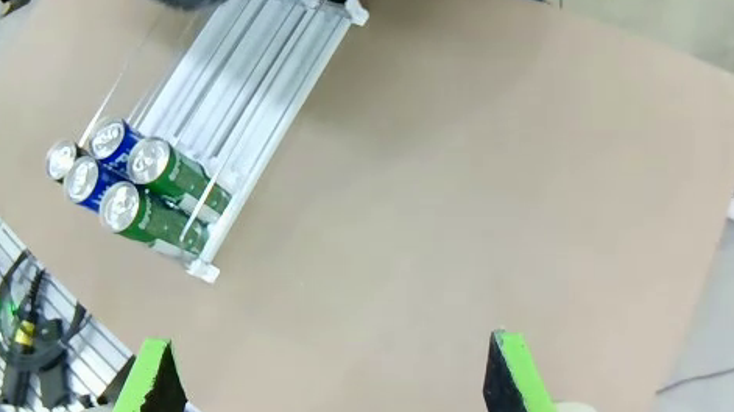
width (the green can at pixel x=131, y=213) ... 5 cm
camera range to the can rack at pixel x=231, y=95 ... 71 cm
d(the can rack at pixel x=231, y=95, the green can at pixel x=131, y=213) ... 24 cm
